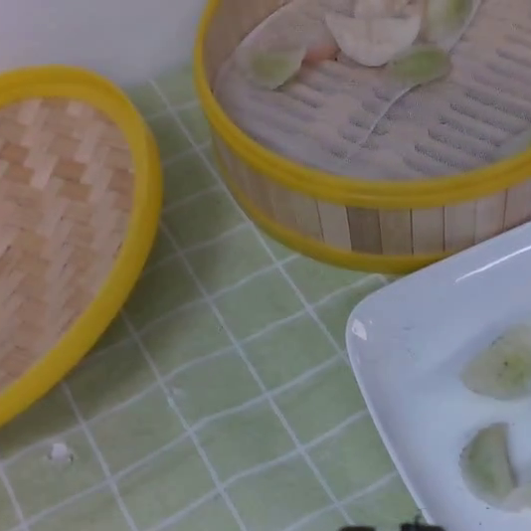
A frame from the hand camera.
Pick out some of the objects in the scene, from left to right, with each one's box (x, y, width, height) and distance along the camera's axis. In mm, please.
- white dumpling: [241, 47, 65, 43], 577 mm
- white dumpling: [325, 13, 97, 54], 575 mm
- white dumpling: [388, 44, 63, 43], 571 mm
- white dumpling: [460, 423, 56, 82], 450 mm

